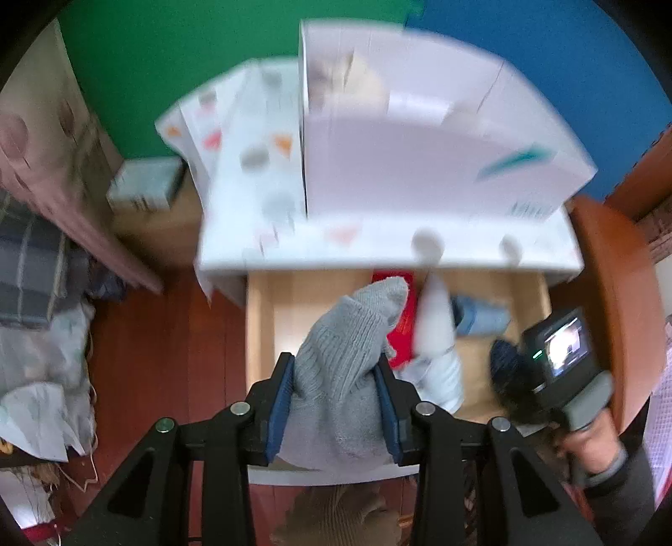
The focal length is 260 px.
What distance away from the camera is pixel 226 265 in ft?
0.716

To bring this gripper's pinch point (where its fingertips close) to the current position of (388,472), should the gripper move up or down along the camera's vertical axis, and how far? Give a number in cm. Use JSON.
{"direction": "down", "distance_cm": 14.9}

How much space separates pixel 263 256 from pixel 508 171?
234 mm

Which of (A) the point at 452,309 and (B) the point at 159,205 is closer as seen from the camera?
(A) the point at 452,309

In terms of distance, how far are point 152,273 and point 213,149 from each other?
42.3 centimetres

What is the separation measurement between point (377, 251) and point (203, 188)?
1.132ft

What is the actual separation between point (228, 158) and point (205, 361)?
1.865ft

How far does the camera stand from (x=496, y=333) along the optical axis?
0.322 metres

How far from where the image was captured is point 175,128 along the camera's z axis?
334mm

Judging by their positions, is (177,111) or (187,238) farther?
(187,238)

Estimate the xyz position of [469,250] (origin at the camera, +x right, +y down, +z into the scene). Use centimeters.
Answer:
(13.7, -3.9, 23.0)

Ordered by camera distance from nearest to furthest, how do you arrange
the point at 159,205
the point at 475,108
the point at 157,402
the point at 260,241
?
1. the point at 260,241
2. the point at 475,108
3. the point at 159,205
4. the point at 157,402

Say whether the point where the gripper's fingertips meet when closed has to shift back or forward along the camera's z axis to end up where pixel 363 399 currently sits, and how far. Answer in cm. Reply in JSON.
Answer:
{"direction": "back", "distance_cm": 3.1}

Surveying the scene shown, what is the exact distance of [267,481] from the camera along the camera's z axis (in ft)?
0.608

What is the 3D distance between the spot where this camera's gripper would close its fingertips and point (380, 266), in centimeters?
11.9

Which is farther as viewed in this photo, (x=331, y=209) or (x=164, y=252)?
(x=164, y=252)

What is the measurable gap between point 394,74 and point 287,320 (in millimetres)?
386

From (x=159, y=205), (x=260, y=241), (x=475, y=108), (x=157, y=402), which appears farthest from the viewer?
(x=157, y=402)

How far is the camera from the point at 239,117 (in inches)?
10.38

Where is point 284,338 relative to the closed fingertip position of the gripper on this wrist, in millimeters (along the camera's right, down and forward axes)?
(-63, 32, 208)

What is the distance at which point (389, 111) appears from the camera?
5.39 inches

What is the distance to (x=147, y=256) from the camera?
58.6cm

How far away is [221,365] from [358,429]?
0.638 metres

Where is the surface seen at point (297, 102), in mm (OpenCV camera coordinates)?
(-46, -252, 282)

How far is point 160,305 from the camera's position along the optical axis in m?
0.665

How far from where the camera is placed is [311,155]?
0.164m

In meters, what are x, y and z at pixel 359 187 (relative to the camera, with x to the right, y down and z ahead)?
(0.024, -0.087, 0.209)
